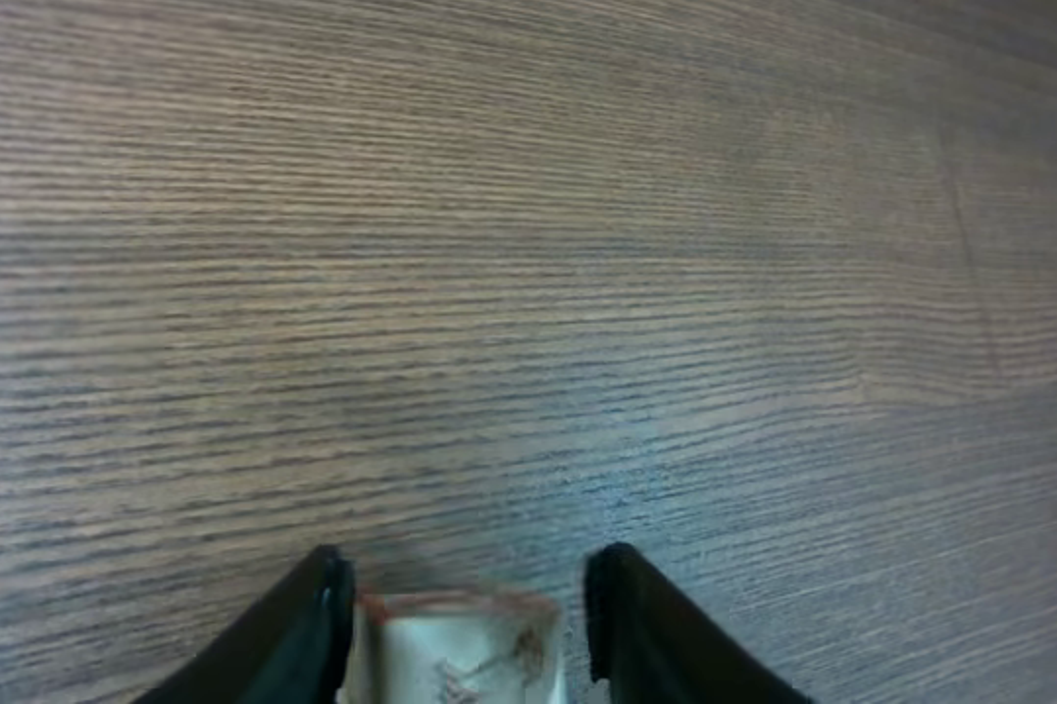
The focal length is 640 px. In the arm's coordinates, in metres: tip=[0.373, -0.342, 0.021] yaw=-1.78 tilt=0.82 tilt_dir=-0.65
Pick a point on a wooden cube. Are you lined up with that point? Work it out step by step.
Wooden cube: at (448, 646)
Spot straight below the gripper: (474, 577)
Gap right in the picture ≈ -0.009 m
Gap up in the picture ≈ -0.008 m
Picture right, in the arm's axes = (cos(yaw), sin(yaw)) = (cos(-1.78), sin(-1.78)) = (-0.208, -0.978)
Picture up, in the arm's axes = (-sin(yaw), cos(yaw)) = (0.978, -0.208)
Move = gap right · picture right + gap up · picture up = -0.009 · (-0.208, -0.978) + (-0.008) · (0.978, -0.208) = (-0.006, 0.010) m
Target = tip + move = (0.373, -0.342) + (-0.006, 0.010) = (0.367, -0.332) m
Distance to move = √((-0.006)² + 0.010²) = 0.012 m
Lined up (within 0.02 m)? 0.012 < 0.02, so yes
